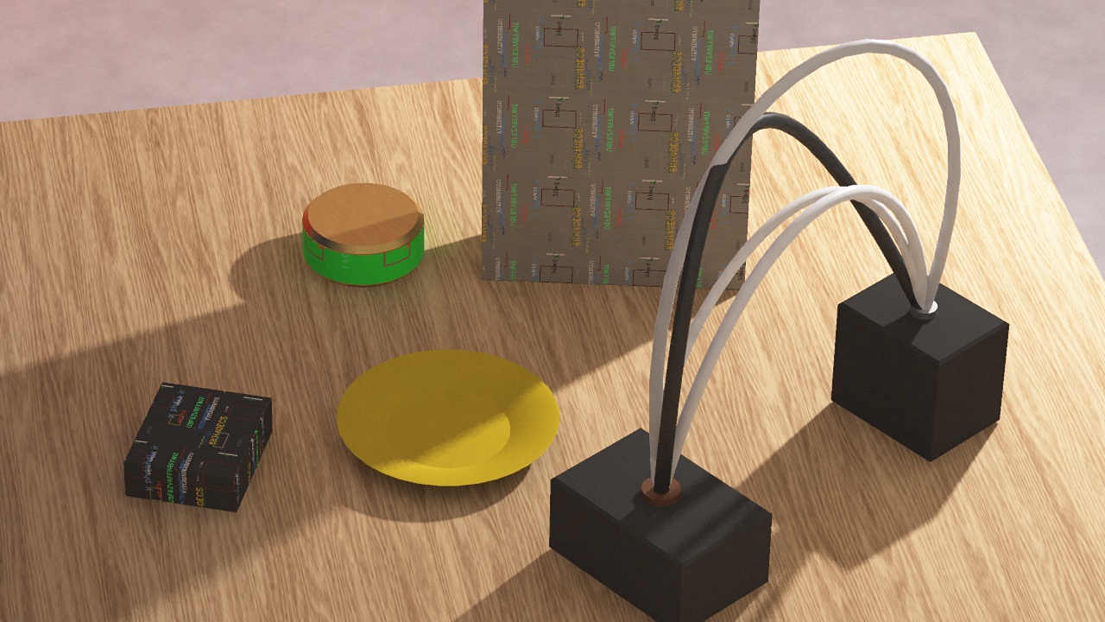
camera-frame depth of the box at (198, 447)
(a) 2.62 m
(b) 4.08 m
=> a
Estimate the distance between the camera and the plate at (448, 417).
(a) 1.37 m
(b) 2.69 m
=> b
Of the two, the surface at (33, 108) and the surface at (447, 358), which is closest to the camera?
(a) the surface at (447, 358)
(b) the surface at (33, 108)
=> a
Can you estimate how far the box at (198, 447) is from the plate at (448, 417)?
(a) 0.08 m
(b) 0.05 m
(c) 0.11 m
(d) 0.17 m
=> d
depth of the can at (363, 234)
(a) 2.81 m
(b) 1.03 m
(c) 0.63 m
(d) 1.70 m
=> a
